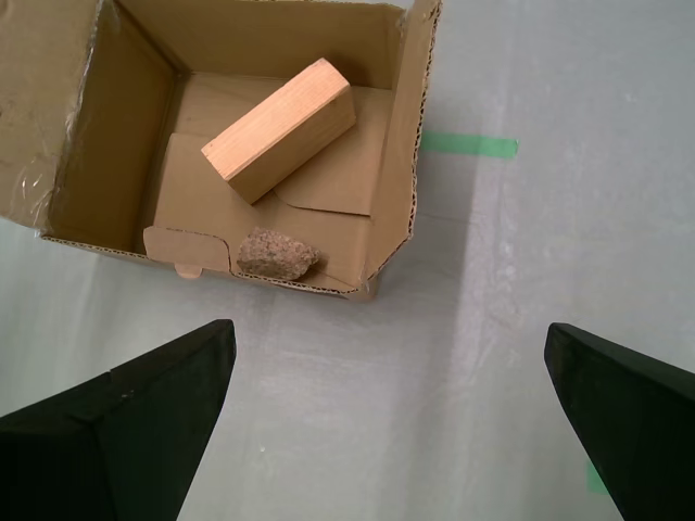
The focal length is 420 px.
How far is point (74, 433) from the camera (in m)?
0.055
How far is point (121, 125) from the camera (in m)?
0.360
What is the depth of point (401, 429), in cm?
34.5
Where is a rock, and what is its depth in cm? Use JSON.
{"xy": [268, 254], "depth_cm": 35.4}
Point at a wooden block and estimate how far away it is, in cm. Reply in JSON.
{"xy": [305, 114], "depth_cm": 33.2}
